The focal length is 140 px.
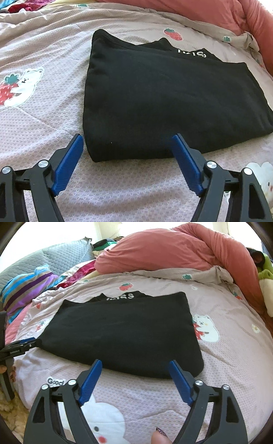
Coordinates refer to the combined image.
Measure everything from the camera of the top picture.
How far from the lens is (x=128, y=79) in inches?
7.01

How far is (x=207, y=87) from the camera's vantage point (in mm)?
217

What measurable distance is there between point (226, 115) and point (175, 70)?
113 mm

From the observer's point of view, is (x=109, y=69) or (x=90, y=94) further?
(x=109, y=69)

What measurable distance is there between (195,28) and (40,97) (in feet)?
1.743

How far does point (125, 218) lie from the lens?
101mm

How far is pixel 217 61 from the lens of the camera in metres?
0.296

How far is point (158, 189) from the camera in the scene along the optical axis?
123mm

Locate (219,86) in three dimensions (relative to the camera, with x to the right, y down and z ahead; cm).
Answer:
(15.9, -4.4, 23.1)

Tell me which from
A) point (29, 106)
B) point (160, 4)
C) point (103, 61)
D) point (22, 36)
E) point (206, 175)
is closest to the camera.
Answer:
point (206, 175)

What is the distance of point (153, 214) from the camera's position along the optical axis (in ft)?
0.351

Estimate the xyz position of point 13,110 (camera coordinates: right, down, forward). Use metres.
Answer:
(-0.172, 0.002, 0.142)

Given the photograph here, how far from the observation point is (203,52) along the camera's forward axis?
1.042 ft

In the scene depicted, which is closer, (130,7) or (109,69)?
(109,69)

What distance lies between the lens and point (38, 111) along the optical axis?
148 millimetres

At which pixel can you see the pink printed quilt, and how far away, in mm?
(13, 142), 114 mm

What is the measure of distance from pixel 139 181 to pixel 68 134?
0.088 m

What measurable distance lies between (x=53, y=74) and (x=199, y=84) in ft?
0.788
